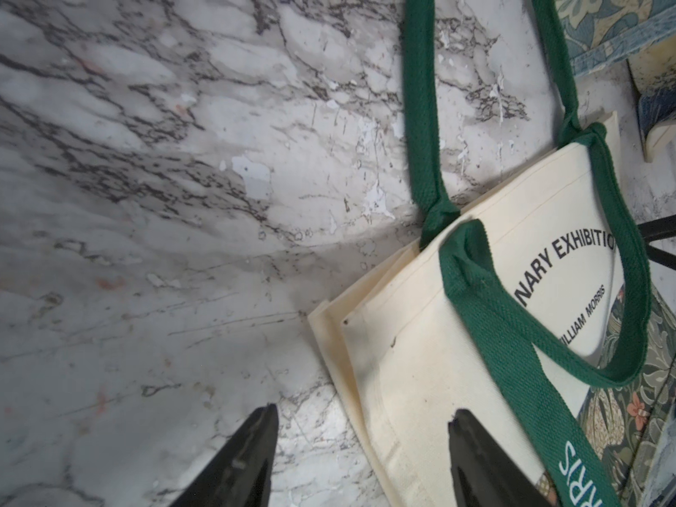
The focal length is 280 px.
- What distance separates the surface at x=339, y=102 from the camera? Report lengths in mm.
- 136 millimetres
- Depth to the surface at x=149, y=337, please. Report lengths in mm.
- 103 millimetres
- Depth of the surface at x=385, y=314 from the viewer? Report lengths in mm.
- 127 millimetres
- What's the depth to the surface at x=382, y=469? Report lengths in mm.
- 137 millimetres
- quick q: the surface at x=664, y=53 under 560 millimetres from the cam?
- yep
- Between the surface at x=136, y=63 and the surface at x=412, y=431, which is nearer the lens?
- the surface at x=136, y=63
